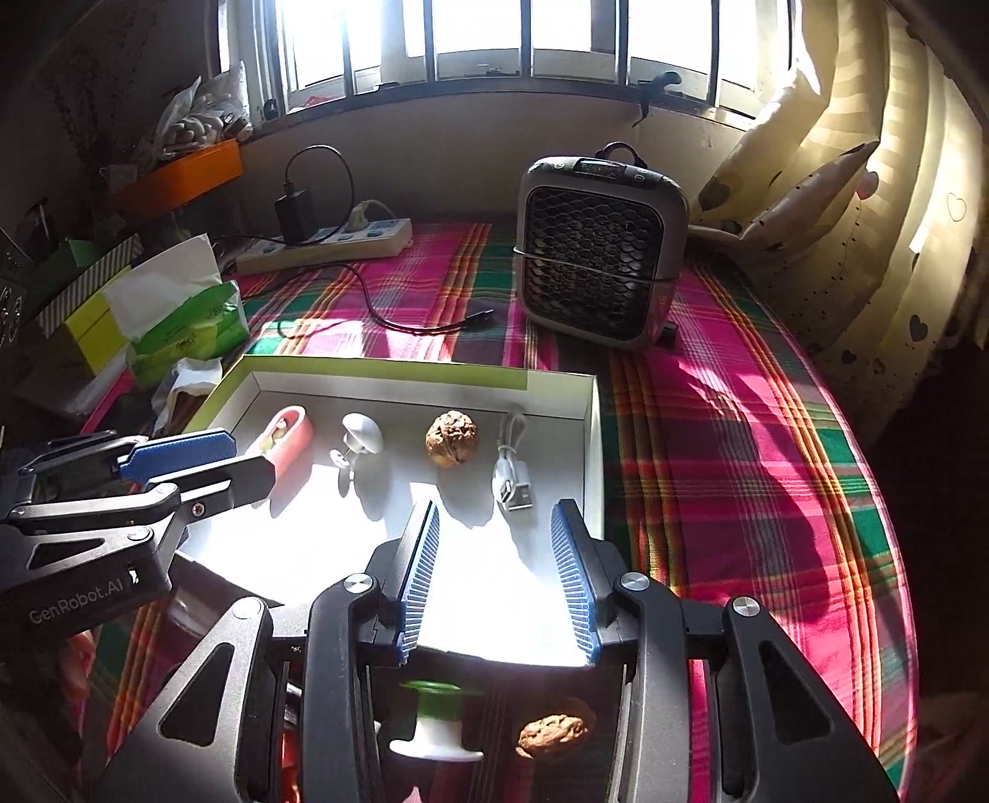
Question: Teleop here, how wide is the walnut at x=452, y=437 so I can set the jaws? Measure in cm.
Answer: 2.7 cm.

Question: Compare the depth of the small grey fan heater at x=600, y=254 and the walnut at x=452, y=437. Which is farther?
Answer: The small grey fan heater.

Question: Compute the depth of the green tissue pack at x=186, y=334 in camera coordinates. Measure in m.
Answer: 0.264 m.

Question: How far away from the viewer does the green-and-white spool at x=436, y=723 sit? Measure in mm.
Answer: 99 mm.

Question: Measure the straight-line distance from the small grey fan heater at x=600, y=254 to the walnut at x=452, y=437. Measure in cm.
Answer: 14.9 cm.

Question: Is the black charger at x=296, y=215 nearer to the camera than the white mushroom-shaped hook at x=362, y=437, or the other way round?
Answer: The white mushroom-shaped hook.

